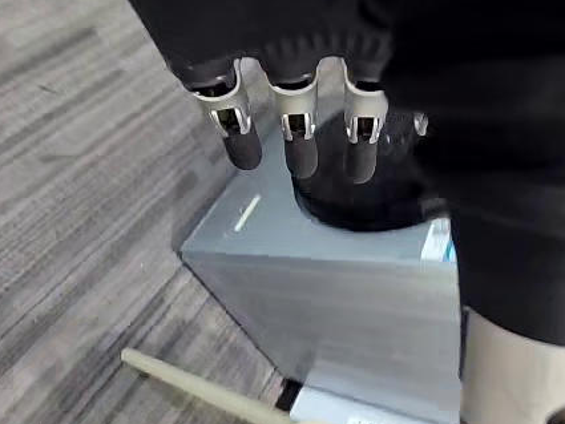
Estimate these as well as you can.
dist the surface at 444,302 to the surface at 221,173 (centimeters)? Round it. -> 58
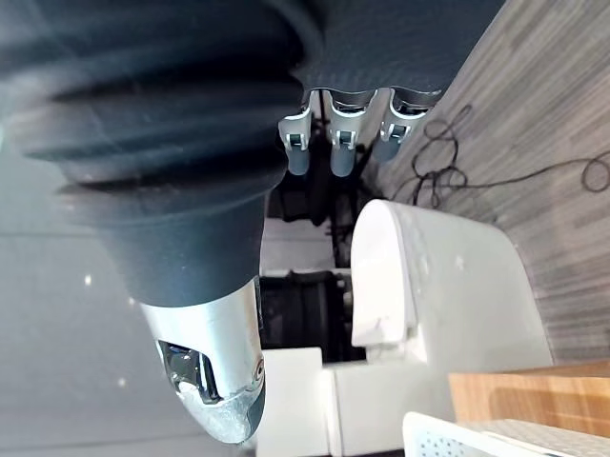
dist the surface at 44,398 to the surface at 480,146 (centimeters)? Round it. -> 190
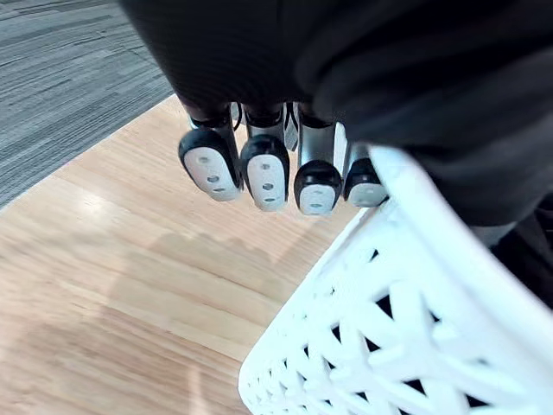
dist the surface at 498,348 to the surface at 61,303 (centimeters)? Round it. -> 21
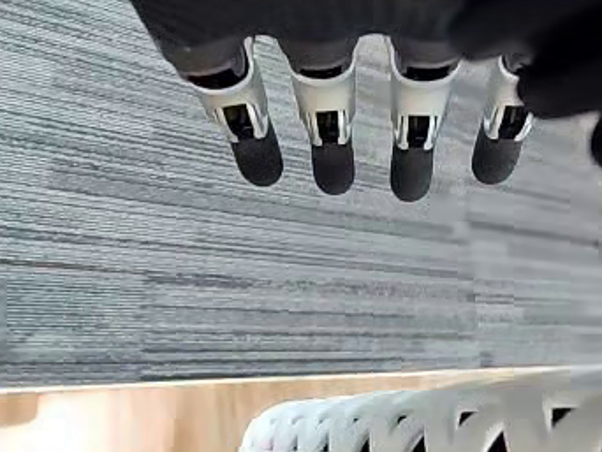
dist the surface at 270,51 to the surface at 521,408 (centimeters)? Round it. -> 72
